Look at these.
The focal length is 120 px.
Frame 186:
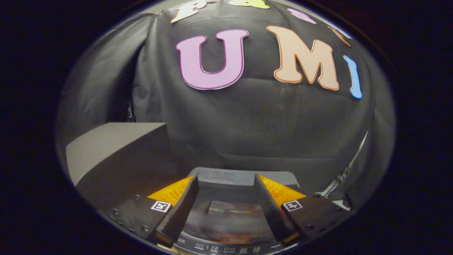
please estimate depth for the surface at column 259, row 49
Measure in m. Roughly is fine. 0.30 metres.
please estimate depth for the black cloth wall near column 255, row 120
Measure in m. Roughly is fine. 0.45 metres.
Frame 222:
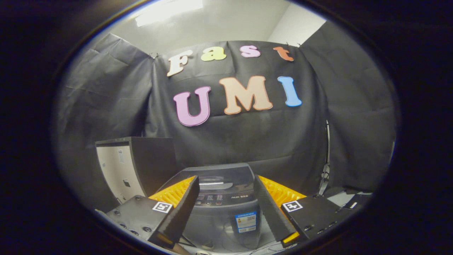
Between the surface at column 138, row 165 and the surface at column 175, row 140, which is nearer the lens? The surface at column 138, row 165.
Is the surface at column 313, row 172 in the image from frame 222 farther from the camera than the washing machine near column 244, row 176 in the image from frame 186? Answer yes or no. Yes.
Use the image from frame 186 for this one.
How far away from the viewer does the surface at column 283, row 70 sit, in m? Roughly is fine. 0.32 metres.
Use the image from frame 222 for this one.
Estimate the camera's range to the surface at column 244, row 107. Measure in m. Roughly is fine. 0.76 metres.
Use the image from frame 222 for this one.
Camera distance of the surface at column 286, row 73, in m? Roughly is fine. 0.77 metres.
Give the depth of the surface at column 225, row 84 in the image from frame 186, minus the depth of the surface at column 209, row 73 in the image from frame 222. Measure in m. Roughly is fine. -0.41 metres.
